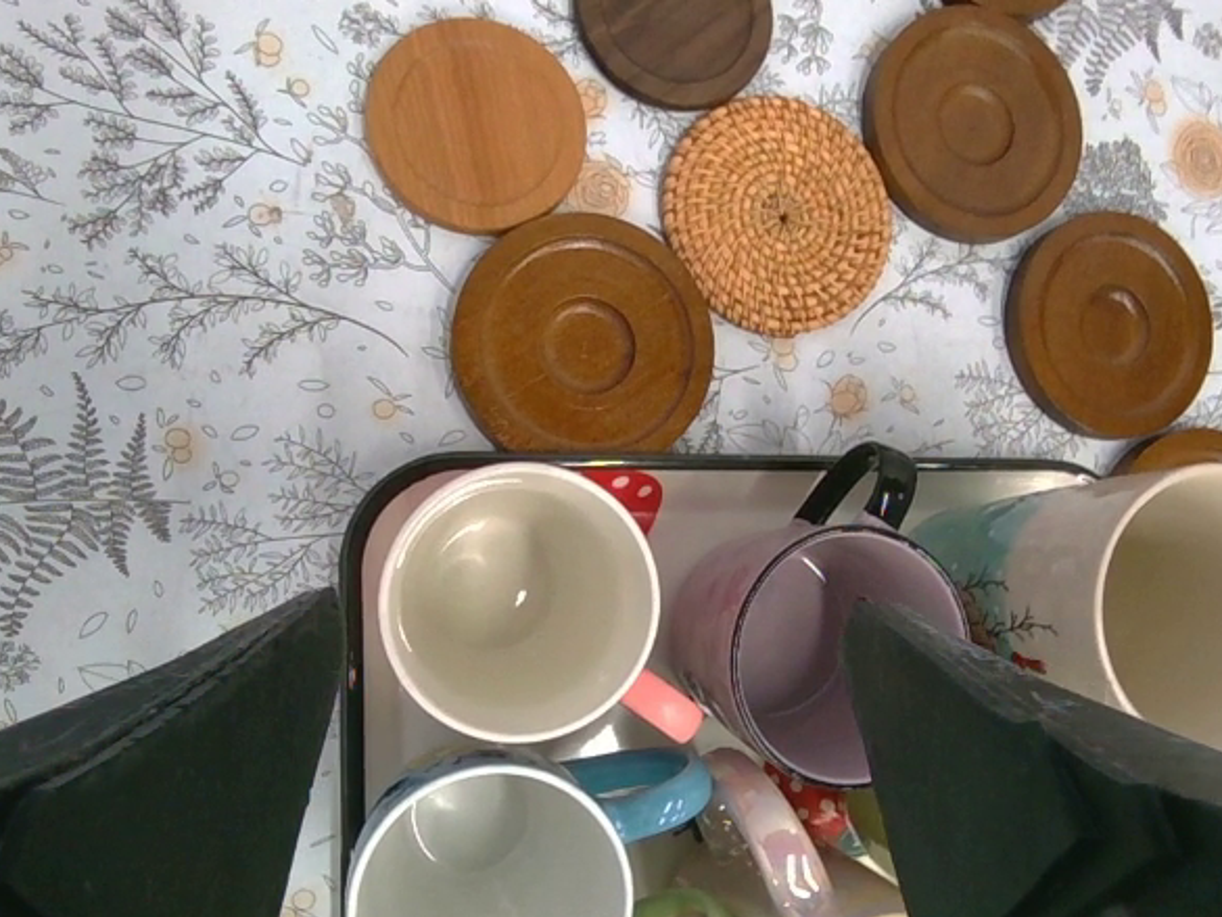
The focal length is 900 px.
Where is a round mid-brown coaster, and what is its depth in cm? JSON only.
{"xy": [771, 203], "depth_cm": 39.6}
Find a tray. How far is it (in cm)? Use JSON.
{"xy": [736, 496], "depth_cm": 38.5}
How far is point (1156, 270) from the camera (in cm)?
43.4
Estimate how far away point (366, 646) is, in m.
0.348
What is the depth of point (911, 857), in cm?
12.0
